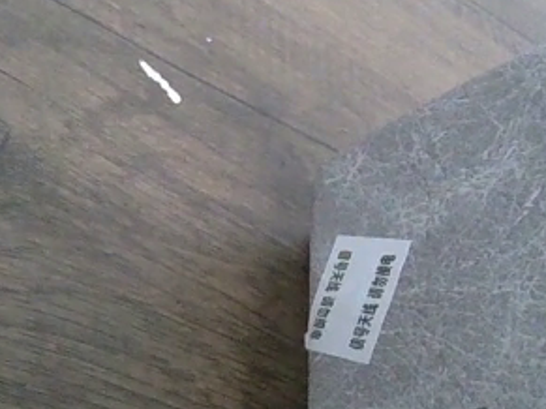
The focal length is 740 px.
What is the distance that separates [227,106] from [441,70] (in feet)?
0.42

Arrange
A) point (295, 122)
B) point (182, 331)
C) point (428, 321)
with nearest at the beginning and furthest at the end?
point (428, 321) → point (182, 331) → point (295, 122)

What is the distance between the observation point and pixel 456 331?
5.35 inches

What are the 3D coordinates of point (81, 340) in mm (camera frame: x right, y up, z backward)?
(-38, -27, -144)

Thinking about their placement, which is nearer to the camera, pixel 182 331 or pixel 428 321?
pixel 428 321

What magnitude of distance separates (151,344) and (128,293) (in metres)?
0.01

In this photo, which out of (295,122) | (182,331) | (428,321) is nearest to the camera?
(428,321)

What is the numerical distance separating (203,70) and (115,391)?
0.10 m

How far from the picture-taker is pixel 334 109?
0.24 meters

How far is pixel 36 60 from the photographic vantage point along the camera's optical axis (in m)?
0.17

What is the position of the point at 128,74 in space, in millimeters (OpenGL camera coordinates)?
(-37, 34, -186)

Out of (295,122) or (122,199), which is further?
(295,122)

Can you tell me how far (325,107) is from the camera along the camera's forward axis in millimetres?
239

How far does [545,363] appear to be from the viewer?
12.1 cm

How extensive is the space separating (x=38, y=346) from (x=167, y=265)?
0.128 feet

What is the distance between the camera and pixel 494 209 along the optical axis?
14.4cm

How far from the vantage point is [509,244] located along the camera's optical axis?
0.14 meters

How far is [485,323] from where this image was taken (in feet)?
0.43

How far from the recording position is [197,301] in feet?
0.55

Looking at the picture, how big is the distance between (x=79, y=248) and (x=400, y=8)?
20.0 cm

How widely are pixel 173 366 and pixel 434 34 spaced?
0.21 meters

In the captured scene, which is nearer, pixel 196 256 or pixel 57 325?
pixel 57 325

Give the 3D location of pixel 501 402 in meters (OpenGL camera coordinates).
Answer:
(0.036, -0.031, -0.123)
